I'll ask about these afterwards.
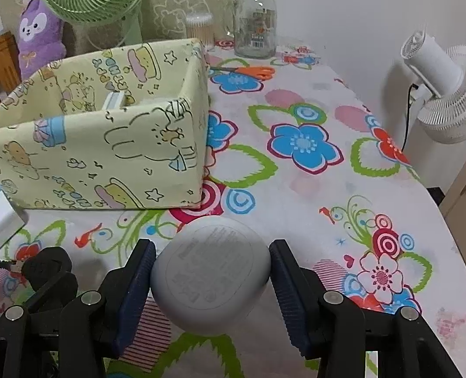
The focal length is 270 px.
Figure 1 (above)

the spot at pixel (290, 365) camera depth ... 14 centimeters
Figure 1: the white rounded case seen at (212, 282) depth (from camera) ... 10 centimeters
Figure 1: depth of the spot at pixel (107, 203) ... 20 centimeters
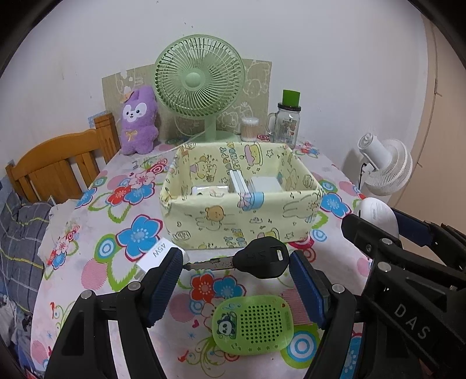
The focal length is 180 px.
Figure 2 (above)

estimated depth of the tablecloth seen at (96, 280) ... 19 centimeters
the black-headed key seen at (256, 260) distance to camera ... 12 centimeters
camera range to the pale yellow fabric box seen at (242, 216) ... 20 centimeters
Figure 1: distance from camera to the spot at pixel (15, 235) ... 20 centimeters
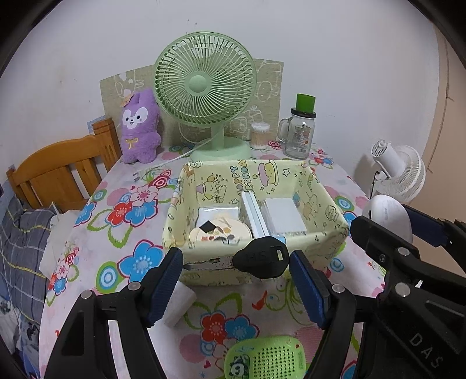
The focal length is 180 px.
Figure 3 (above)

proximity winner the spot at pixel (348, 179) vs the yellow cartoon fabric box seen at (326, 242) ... the yellow cartoon fabric box seen at (326, 242)
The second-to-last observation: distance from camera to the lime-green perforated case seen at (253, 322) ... 17 centimeters
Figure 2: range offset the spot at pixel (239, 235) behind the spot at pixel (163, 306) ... 16 centimeters
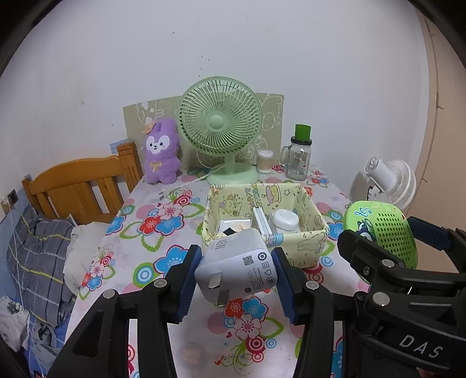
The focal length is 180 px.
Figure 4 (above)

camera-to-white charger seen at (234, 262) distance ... 10 centimeters
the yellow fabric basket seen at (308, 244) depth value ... 26 centimeters
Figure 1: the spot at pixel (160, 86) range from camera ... 28 centimeters
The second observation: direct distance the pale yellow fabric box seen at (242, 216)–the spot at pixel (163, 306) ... 14 centimeters
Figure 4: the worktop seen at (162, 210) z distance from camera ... 47 centimeters
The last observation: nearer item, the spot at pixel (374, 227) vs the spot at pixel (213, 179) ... the spot at pixel (374, 227)
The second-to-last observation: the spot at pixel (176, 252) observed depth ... 11 centimeters
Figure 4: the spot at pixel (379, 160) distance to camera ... 57 centimeters
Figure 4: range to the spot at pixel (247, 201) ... 38 centimeters
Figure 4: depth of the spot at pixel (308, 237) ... 25 centimeters
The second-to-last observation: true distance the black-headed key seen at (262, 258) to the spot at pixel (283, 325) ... 13 centimeters
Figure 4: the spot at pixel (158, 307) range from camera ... 6 centimeters
